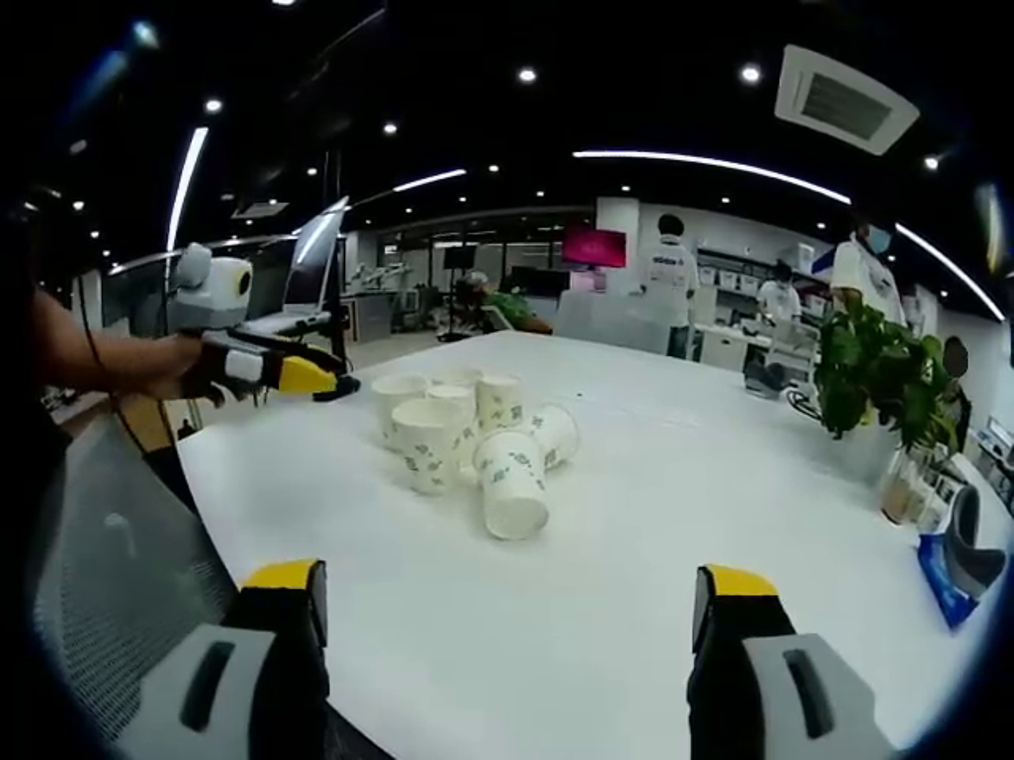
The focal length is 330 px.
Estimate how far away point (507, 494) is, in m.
0.258
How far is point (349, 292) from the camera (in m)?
4.849
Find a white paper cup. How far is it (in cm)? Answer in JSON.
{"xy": [423, 442], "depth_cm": 30.8}
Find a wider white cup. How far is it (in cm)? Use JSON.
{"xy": [498, 391], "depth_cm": 41.3}
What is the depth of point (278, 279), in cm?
446.8
